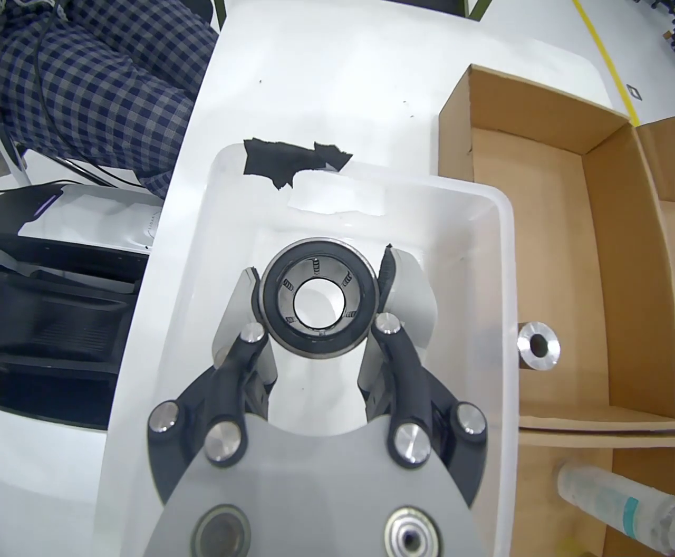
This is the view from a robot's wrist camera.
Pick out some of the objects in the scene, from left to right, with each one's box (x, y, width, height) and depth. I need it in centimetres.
- translucent plastic bin: [127, 145, 391, 412], 19.7 cm
- black tape: [244, 138, 108, 52], 16.4 cm
- silver metal cylinder: [517, 321, 44, 50], 18.8 cm

